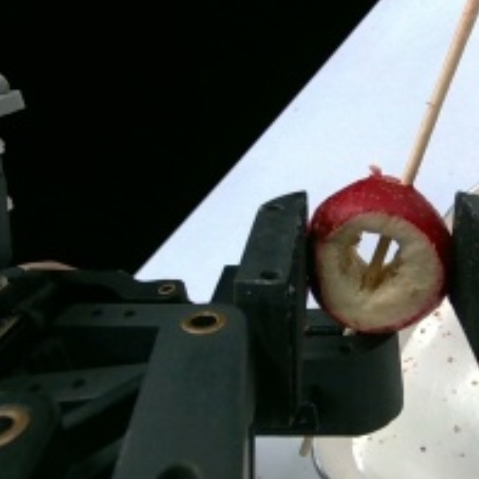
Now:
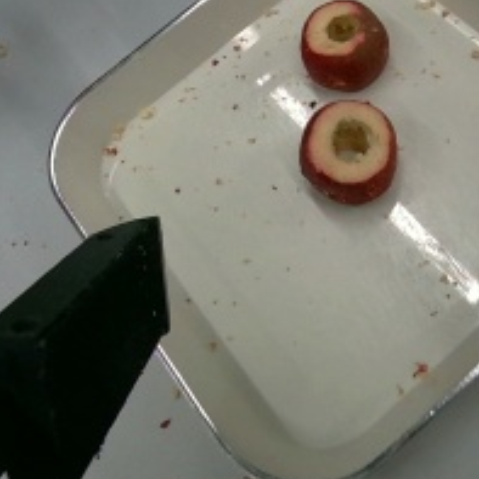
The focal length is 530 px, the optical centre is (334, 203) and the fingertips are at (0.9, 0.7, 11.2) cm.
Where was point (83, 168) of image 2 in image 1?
[340, 451]
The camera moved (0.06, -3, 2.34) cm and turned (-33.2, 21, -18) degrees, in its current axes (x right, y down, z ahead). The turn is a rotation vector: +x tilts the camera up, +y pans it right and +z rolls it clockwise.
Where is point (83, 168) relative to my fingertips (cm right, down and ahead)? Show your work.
Same point in image 1: (340, 451)
Lens distortion: small
Corrected for the turn = (340, 451) rotated by (33.2, -21, 18) degrees = (113, 93)
Disparity in y = 93 − 168 = -75 px
Pixels from centre = 93 − 203 = -110 px
Depth = (focal length × move down − pixels from centre × move ahead) / disparity = (530 × (-3) − (-110) × 2.34) / (-75) = (-1590 − (-257.4)) / (-75) = -1332.6 / (-75) = 17.8 cm
Right of the camera = (x − centre x) × depth / focal length = (83 − 334) × 17.8 / 530 = -8.4 cm
Down from the camera = (y − centre y) × depth / focal length = (168 − 203) × 17.8 / 530 = -1.2 cm
Offset = (right, down, depth) − fingertips = (-8.4, -1.2, 17.8) − (0.9, 0.7, 11.2) = (-9.3, -1.9, 6.6) cm
Between the fingers? no
